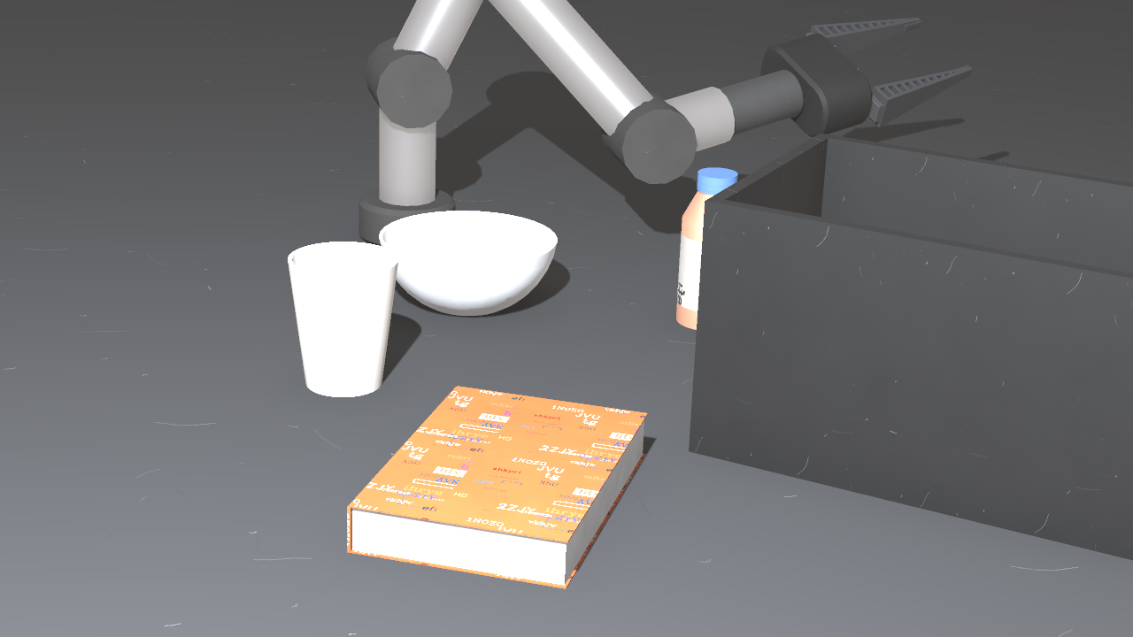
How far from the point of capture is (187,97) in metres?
2.057

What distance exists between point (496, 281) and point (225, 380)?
22.0 centimetres

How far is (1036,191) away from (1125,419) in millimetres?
231

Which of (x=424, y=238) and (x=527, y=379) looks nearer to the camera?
(x=527, y=379)

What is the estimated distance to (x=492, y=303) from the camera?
1426 mm

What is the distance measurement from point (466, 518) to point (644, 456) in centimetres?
19.2

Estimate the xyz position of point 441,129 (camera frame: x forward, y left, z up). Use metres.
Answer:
(1.969, 0.131, 0.197)

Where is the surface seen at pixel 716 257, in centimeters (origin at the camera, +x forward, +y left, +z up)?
(117.5, -9.3, 3.8)

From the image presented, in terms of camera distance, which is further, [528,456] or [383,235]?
[383,235]

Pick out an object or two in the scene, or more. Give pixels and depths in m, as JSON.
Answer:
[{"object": "bowl", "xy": [469, 247], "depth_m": 1.520}]

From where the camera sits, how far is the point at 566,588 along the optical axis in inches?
41.18

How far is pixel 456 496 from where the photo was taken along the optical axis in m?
1.083

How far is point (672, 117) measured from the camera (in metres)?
1.513

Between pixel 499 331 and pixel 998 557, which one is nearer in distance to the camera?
pixel 998 557

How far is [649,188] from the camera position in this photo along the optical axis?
1.794 m

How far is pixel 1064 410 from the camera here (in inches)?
43.16

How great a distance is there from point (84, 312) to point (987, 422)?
2.258 feet

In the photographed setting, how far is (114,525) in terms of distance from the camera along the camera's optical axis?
1098 millimetres
